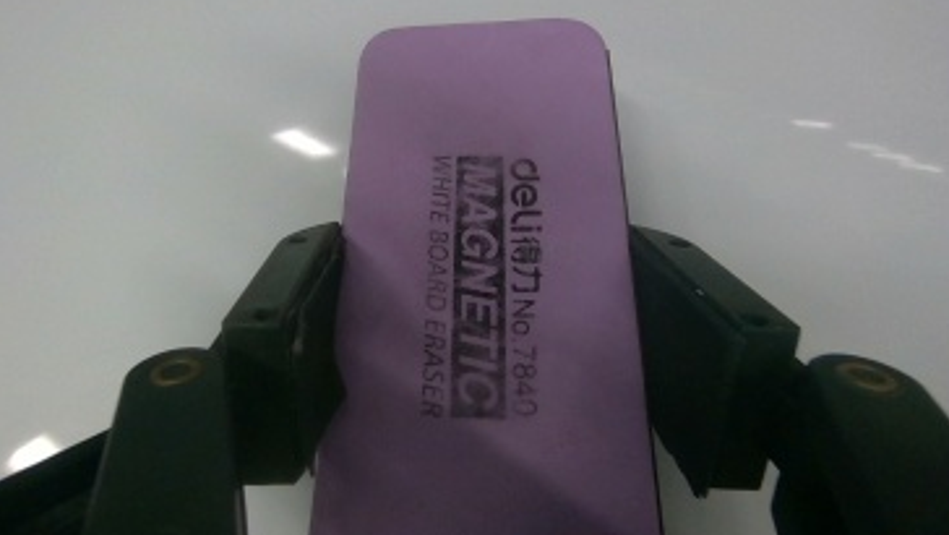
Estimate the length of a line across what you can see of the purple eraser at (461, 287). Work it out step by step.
Actual size ≈ 4.3 cm
Opposite edges: (342, 287), (629, 287)
Size in the image = 629 − 342 = 287 px
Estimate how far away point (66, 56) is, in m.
0.164
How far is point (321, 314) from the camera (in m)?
0.080
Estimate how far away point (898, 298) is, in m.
0.119
